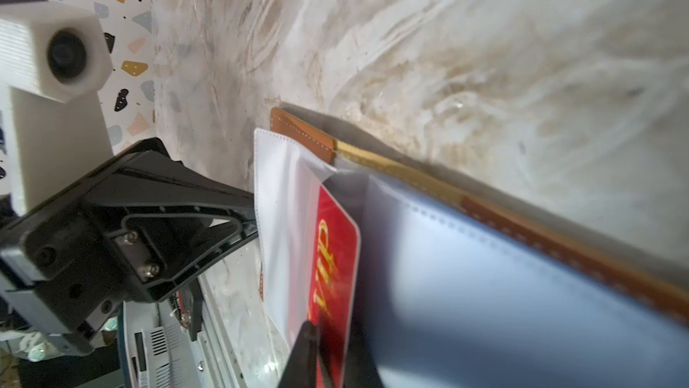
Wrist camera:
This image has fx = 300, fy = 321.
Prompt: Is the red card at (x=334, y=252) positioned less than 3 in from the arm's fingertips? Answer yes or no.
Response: yes

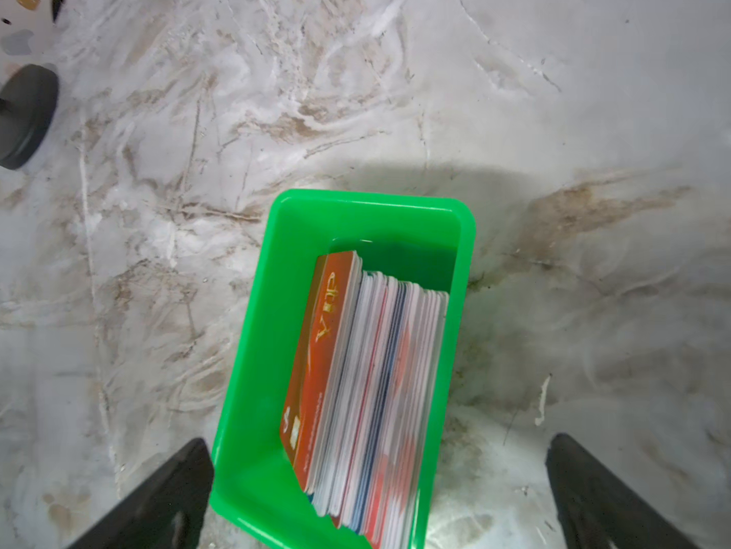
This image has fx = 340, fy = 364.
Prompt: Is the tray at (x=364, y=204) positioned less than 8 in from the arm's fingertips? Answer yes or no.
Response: yes

